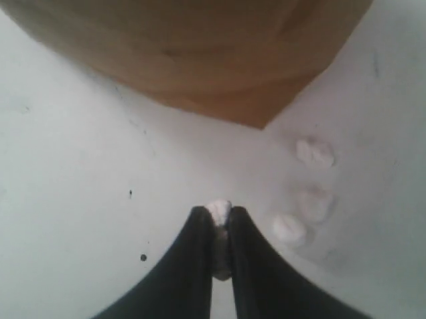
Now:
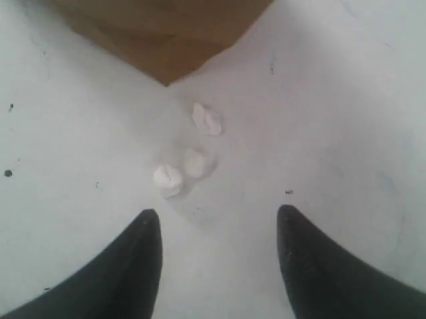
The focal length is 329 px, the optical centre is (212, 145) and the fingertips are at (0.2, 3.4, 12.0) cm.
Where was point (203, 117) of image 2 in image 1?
[310, 153]
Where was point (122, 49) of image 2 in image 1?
[212, 110]
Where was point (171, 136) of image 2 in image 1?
[280, 181]
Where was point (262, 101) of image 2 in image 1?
[373, 115]
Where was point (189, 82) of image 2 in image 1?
[284, 116]
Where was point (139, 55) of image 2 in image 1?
[229, 111]
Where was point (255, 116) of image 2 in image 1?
[369, 133]
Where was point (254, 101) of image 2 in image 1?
[364, 117]
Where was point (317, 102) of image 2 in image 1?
out of view
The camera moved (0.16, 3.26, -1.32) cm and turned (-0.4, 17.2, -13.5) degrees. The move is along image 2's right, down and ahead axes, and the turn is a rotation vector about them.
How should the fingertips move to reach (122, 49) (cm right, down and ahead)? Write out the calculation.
Same point in image 1: (212, 110)
Lens distortion: small
Corrected for the turn = (212, 110) rotated by (0.4, -17.2, 13.5) degrees = (120, 95)
Disparity in y = 95 − 49 = 46 px
Pixels from centre = 95 − 145 = -50 px
Depth = (focal length × move down − pixels from centre × move ahead) / disparity = (329 × 3.26 − (-50) × (-1.32)) / 46 = (1072.54 − 66) / 46 = 1006.54 / 46 = 21.9 cm
Right of the camera = (x − centre x) × depth / focal length = (122 − 212) × 21.9 / 329 = -6.0 cm
Down from the camera = (y − centre y) × depth / focal length = (49 − 145) × 21.9 / 329 = -6.4 cm
From the fingertips = (right, down, depth) − fingertips = (-6.0, -6.4, 21.9) − (0.2, 3.4, 12.0) = (-6.2, -9.8, 9.9) cm
Between the fingers? no
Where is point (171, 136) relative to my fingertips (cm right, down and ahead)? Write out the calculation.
Same point in image 1: (280, 181)
Lens distortion: small
Corrected for the turn = (280, 181) rotated by (0.4, -17.2, 13.5) degrees = (171, 181)
Disparity in y = 181 − 136 = 45 px
Pixels from centre = 181 − 145 = 36 px
Depth = (focal length × move down − pixels from centre × move ahead) / disparity = (329 × 3.26 − 36 × (-1.32)) / 45 = (1072.54 − (-47.52)) / 45 = 1120.06 / 45 = 24.9 cm
Right of the camera = (x − centre x) × depth / focal length = (171 − 212) × 24.9 / 329 = -3.1 cm
Down from the camera = (y − centre y) × depth / focal length = (136 − 145) × 24.9 / 329 = -0.7 cm
From the fingertips = (right, down, depth) − fingertips = (-3.1, -0.7, 24.9) − (0.2, 3.4, 12.0) = (-3.3, -4.1, 12.9) cm
Between the fingers? no
